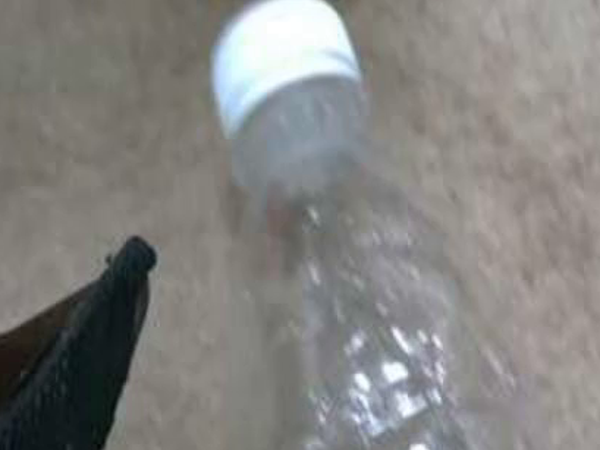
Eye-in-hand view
The spot at pixel [112, 204] is at a depth of 19.3cm.
The actual distance between the spot at pixel [5, 359] and the spot at pixel [499, 290] is close to 14.3cm.
Comparing the spot at pixel [103, 409] and the spot at pixel [167, 185], the more distant object is the spot at pixel [167, 185].
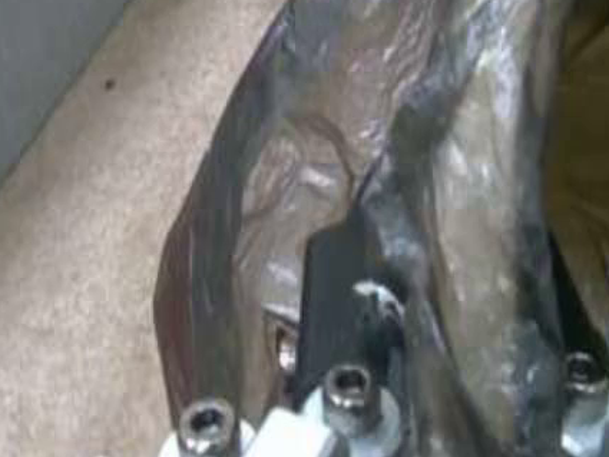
The spot at pixel [341, 20] is at a depth of 15.7cm.
The actual distance between the spot at pixel [92, 224] and the spot at pixel [72, 39] is close to 16.1cm.
Comparing the spot at pixel [7, 400] and the spot at pixel [72, 39], the more distant object is the spot at pixel [72, 39].
